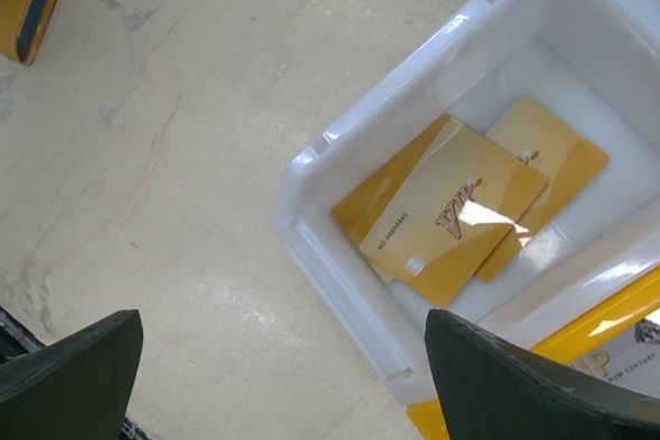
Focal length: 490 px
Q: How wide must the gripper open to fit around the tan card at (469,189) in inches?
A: 2.3 in
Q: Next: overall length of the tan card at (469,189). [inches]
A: 3.4 in
